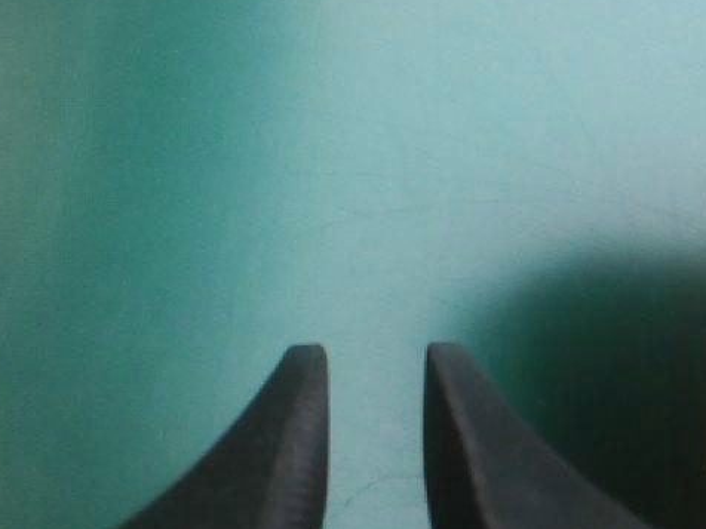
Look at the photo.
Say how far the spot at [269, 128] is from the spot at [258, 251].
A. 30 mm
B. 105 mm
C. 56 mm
C. 56 mm
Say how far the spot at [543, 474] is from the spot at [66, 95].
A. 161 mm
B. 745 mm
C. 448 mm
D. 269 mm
D. 269 mm
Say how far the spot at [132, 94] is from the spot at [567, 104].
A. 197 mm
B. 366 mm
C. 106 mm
A. 197 mm
